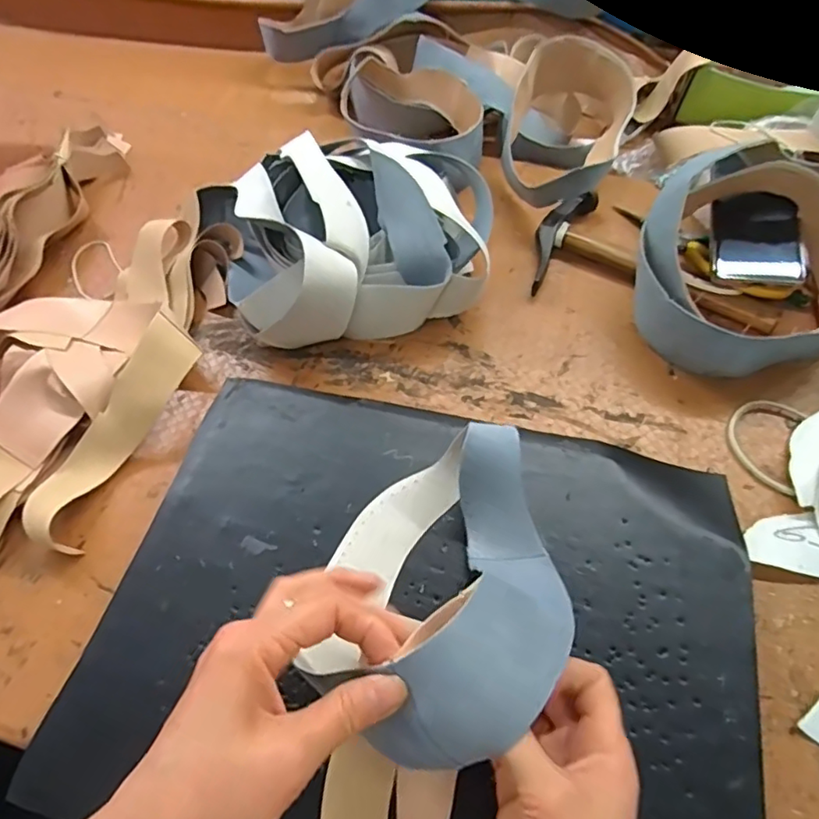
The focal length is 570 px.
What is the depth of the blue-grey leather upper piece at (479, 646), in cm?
32.9
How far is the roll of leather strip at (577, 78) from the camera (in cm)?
65.0
